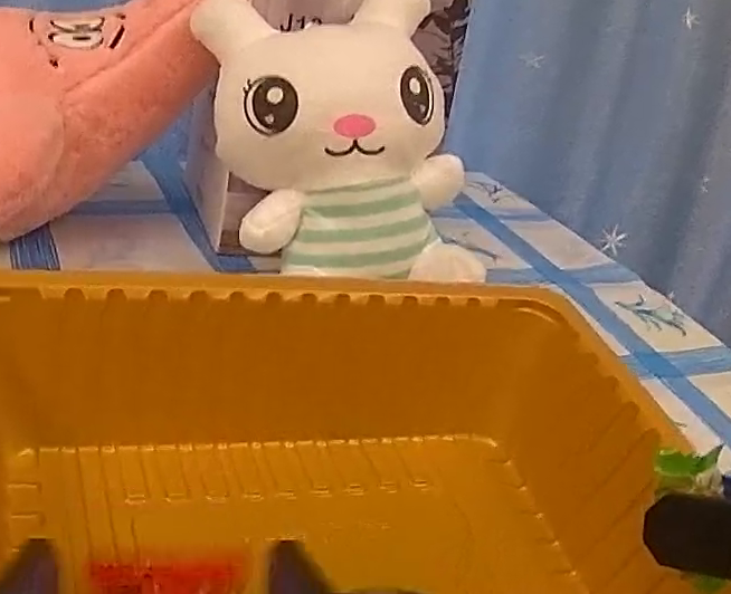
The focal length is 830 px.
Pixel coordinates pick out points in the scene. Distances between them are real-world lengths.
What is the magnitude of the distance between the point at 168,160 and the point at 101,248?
15.1 centimetres

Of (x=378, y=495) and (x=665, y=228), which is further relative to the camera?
(x=665, y=228)

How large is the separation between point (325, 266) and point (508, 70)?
0.42 meters

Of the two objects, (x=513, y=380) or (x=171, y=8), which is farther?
(x=171, y=8)

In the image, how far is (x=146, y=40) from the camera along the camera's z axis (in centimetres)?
43.7

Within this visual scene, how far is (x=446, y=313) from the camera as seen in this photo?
352 mm

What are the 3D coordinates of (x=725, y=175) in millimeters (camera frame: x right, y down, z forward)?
(376, -126, 797)

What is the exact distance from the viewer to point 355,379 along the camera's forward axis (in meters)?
0.35

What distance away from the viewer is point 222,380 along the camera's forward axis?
322 millimetres

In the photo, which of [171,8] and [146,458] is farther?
[171,8]

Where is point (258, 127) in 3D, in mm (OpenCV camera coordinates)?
(-51, -84, 404)

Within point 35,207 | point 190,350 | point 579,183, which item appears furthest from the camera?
point 579,183

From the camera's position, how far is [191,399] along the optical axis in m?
0.32

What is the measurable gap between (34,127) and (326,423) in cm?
20.8

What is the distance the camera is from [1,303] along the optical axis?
0.899 feet

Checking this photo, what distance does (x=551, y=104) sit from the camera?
77.5cm

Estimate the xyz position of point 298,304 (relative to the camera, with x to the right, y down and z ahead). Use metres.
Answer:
(-0.026, 0.003, 0.323)

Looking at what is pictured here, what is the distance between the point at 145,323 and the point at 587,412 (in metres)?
0.18

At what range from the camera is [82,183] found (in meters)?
0.44

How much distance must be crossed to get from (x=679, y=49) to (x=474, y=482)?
22.85 inches

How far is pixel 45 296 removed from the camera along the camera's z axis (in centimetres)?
28.1

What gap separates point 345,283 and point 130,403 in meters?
0.10

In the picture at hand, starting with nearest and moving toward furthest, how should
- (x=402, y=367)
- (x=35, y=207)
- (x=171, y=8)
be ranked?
(x=402, y=367) → (x=35, y=207) → (x=171, y=8)
